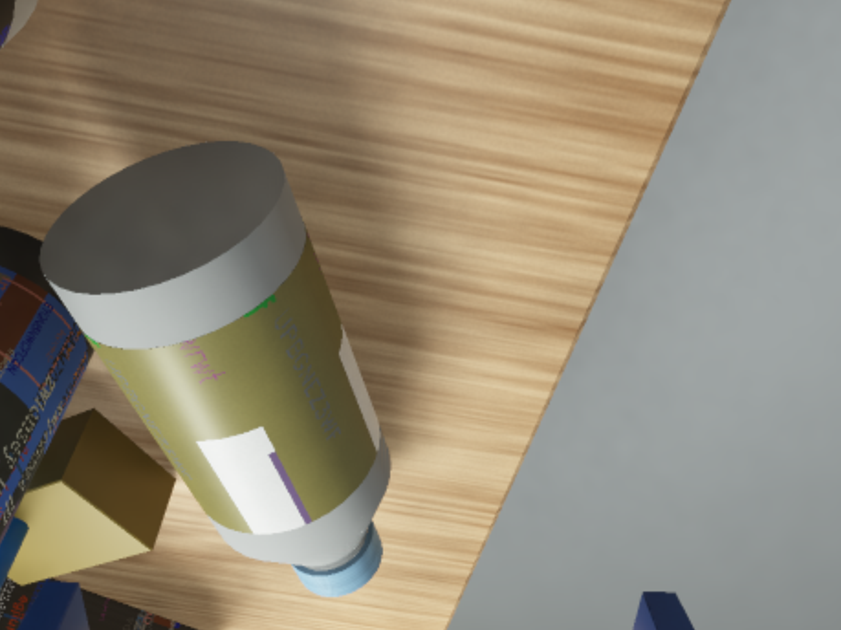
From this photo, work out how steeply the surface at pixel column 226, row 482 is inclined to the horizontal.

around 6°

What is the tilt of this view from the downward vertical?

around 42°

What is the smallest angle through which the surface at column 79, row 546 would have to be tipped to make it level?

around 0°

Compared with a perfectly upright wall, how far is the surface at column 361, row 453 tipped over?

around 20°

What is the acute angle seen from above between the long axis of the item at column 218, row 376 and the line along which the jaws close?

around 74°

